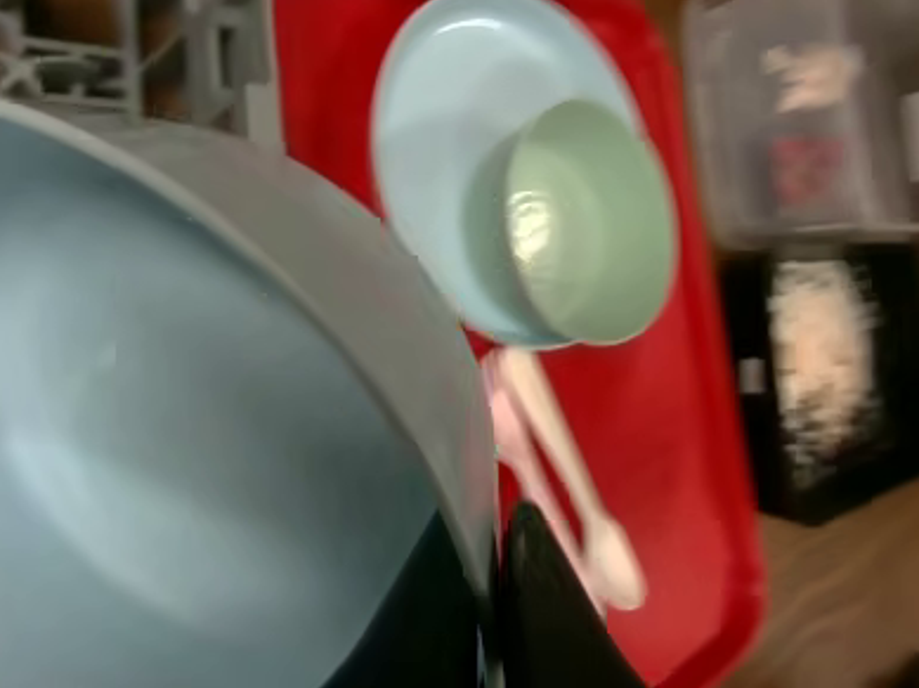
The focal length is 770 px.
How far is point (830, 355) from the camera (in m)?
0.593
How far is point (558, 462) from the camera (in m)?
0.385
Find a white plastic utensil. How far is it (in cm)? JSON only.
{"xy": [613, 563], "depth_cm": 40.2}
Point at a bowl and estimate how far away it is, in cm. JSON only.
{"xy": [591, 228], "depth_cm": 42.9}
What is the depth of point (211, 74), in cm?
22.6
